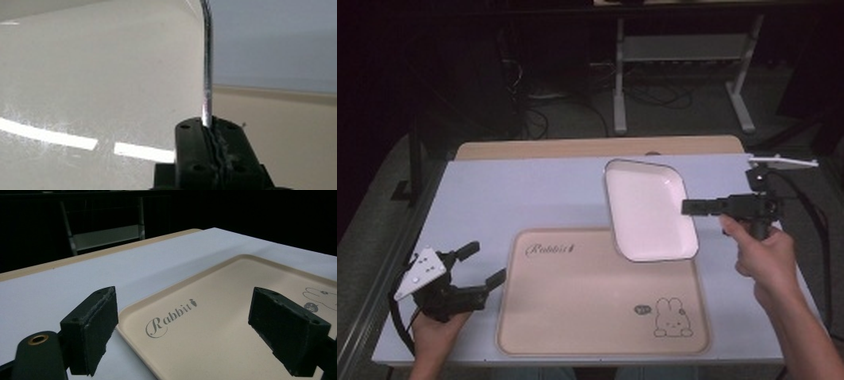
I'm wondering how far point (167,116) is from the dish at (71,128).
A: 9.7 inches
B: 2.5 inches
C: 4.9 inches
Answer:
B
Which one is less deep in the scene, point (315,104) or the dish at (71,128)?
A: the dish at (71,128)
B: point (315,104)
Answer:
A
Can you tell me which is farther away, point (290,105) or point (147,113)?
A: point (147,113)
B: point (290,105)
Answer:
B
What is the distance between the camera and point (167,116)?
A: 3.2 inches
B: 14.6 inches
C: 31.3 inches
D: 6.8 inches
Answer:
D
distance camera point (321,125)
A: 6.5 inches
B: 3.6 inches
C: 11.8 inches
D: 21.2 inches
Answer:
C
